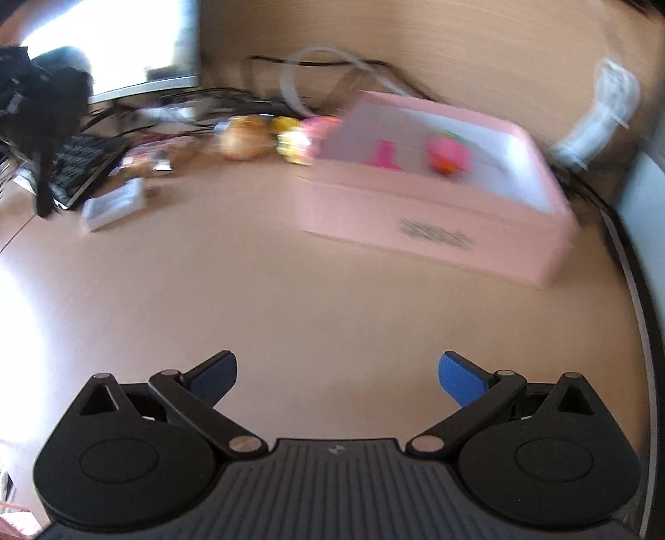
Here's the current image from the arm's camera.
Input: Could you estimate how far the pink box seen at [437, 187] is from the camera, in centimetres?
Output: The camera is 19.4 centimetres from the pink box seen at [437, 187].
Input: Estimate the camera's range to the wrapped bun seen at [243, 141]. Report lengths in centimetres.
Output: That's 33.0 centimetres.
Input: From where this photo was taken, how far away is the yellow toy seen at [293, 143], in centimetres?
Output: 30.9 centimetres or so.
Input: Guess how far the keyboard seen at [79, 170] is from the lens. Report lengths in centimetres.
Output: That's 29.3 centimetres.
Input: what is distance of the pink round toy seen at [449, 156] to the camera
Report lengths in centimetres.
Output: I'd estimate 30.4 centimetres.
Input: Which of these is closer to the viewer: the spot at pixel [479, 414] or the spot at pixel [580, 343]?
Output: The spot at pixel [479, 414] is in front.
Input: What's the z-distance of the spot at pixel [223, 290] from the camera, in centimetres?
Output: I'd estimate 20.9 centimetres.
Input: what is distance of the spot at pixel [87, 153] to the camera
Report lengths in centimetres.
Output: 31.1 centimetres from the camera.
